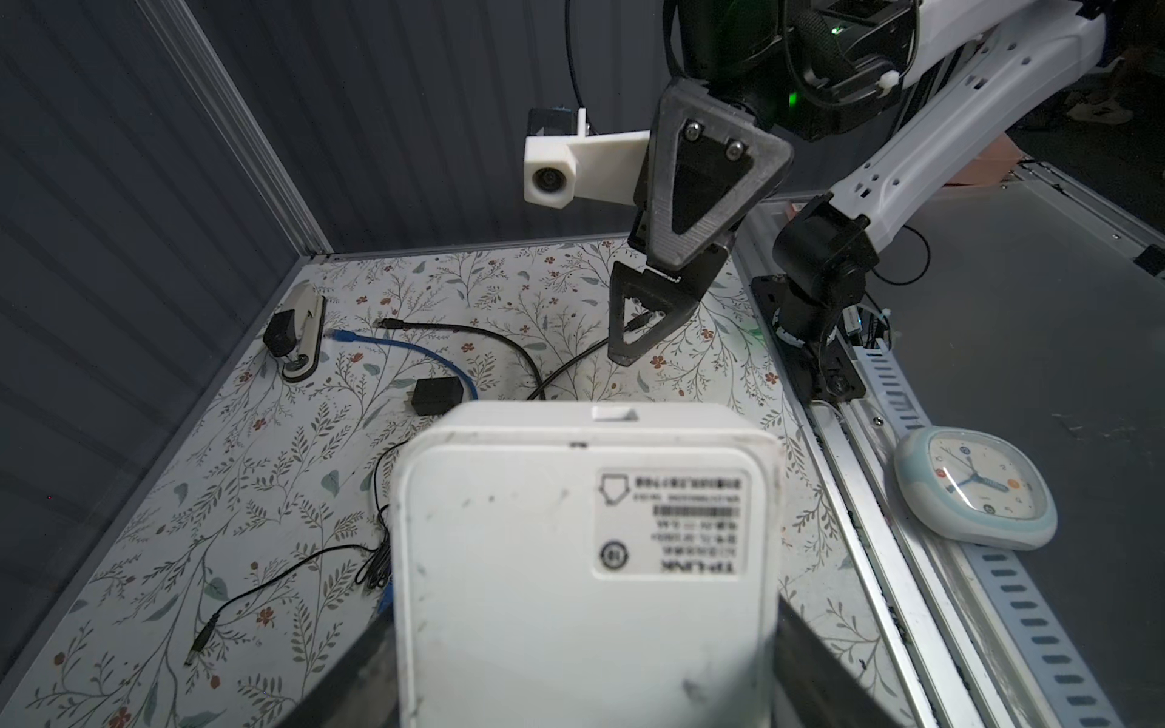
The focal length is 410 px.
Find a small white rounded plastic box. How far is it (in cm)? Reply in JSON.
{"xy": [588, 524], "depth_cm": 7.2}
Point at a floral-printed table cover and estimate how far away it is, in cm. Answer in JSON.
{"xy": [261, 494], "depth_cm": 43.2}
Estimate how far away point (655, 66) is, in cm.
57.0
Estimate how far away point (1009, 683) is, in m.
0.290
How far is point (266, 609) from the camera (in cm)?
36.1
